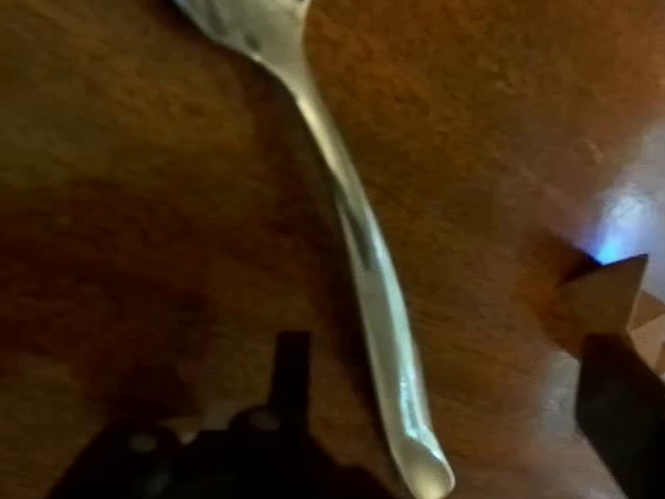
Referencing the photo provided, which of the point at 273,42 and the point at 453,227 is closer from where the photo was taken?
the point at 273,42

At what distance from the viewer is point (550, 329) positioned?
10.20 inches

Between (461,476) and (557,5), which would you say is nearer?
(557,5)

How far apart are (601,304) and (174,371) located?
0.481 ft

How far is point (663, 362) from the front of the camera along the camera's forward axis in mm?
276

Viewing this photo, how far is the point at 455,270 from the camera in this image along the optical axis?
8.65 inches

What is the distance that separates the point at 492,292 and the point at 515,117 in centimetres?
5.2

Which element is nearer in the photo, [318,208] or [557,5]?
[318,208]

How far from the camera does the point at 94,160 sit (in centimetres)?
14.5

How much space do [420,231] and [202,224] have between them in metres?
0.07

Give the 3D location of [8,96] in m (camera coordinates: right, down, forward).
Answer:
(-0.057, -0.027, 0.133)

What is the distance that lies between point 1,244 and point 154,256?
3.1 cm

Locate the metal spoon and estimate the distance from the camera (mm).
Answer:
(359,217), 185 mm

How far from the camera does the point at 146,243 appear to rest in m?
0.16

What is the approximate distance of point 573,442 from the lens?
291 mm

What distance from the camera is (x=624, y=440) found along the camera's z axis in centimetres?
14.5

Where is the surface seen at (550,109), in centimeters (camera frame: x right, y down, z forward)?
(6.3, -4.1, 22.6)

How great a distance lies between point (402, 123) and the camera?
0.628 ft
